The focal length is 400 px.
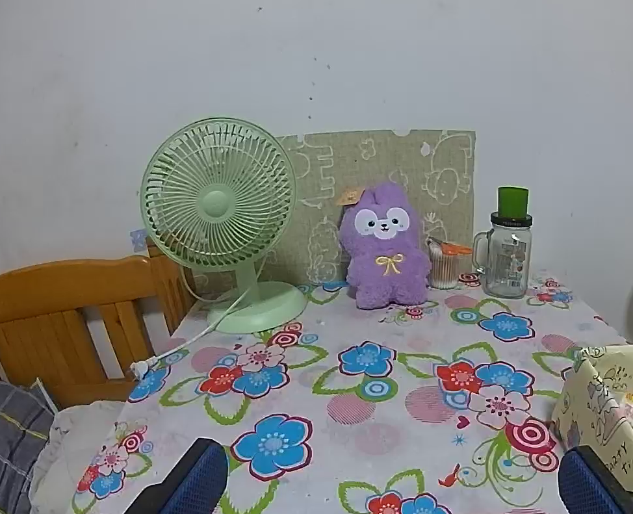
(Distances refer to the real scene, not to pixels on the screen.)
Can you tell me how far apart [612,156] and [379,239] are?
1.850 ft

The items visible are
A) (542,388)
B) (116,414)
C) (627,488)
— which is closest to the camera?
(627,488)

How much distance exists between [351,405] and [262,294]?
0.324 metres

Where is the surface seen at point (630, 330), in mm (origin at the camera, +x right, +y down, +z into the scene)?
(807, 160, 791)

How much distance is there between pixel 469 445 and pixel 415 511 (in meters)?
0.096

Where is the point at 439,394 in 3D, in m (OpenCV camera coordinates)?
(0.135, 0.152, 0.413)

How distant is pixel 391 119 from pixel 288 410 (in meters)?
0.531

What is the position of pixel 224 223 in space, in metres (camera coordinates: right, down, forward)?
(-0.124, -0.047, 0.530)

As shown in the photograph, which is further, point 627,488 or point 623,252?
point 623,252

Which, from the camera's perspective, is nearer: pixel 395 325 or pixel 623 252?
pixel 395 325

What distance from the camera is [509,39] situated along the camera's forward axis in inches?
24.92

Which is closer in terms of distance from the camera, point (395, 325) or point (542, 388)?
point (542, 388)

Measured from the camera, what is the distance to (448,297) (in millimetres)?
653

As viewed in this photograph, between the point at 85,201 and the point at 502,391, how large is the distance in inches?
33.18

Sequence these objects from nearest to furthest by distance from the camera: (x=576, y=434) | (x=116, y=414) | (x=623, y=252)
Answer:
(x=576, y=434) < (x=116, y=414) < (x=623, y=252)

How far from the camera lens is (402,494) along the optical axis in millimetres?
289

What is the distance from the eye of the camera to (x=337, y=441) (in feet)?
1.200

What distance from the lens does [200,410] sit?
1.436 feet

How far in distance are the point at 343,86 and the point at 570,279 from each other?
24.89 inches

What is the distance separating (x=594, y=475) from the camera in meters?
0.071

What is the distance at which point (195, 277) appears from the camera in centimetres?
80.4

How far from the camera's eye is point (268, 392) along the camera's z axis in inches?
18.16

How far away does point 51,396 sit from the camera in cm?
85.5
